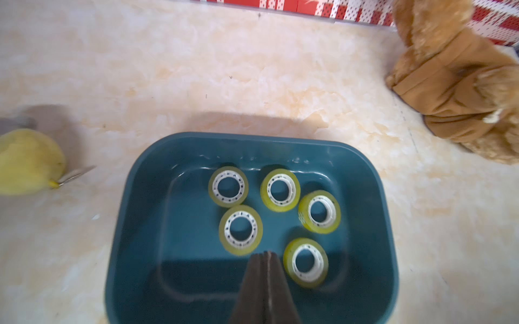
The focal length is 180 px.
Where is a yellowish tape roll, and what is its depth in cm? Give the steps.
Position in the image: (309, 279)
Endpoints: (290, 277), (321, 246)
Size in the image = sqrt((321 - 290)^2 + (277 - 246)^2) = 44 px
Actual size ≈ 4.7 cm
Depth = focal length * actual size / size in the image = 180 * 4.7 / 44 = 19.2 cm
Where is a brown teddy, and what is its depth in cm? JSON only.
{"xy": [453, 77], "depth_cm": 24.1}
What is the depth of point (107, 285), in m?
0.130
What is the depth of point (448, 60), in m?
0.236
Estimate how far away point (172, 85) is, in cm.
25.3
